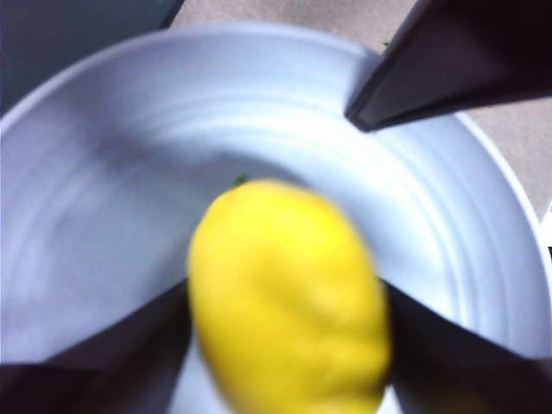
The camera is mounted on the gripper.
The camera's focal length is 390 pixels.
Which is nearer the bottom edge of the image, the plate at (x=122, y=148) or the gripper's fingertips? The gripper's fingertips.
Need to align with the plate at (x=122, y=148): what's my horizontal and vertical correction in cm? Left 5.7 cm, up 4.2 cm.
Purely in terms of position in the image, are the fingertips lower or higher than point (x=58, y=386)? Higher.
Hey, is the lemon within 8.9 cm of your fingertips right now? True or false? True.
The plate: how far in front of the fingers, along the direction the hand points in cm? 2.4 cm.
